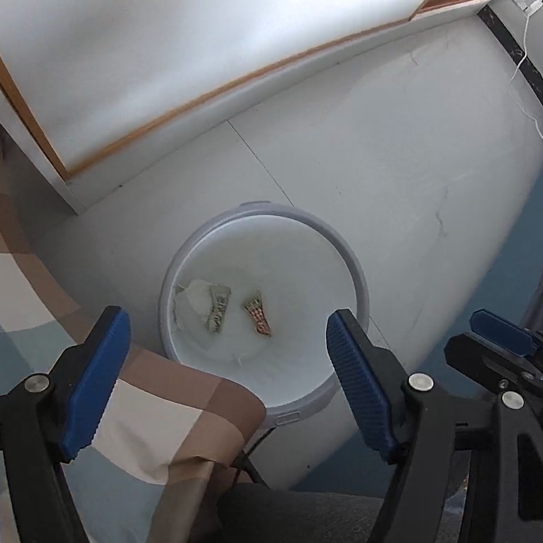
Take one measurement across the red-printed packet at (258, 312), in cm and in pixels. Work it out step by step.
Physical size ≈ 6.5 cm
Endpoints: (249, 296), (271, 334)
Size in the image = √((271 - 249)² + (334 - 296)²) = 44 px
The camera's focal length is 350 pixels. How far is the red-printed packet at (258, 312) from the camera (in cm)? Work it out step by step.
Depth = focal length · physical size / size in the image = 350 · 6.5 / 44 = 51.7 cm
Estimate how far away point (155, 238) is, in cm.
53.2
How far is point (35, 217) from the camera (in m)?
0.50
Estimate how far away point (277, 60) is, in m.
0.48
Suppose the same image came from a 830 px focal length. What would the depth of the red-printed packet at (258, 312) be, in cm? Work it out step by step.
Depth = focal length · physical size / size in the image = 830 · 6.5 / 44 = 122.6 cm
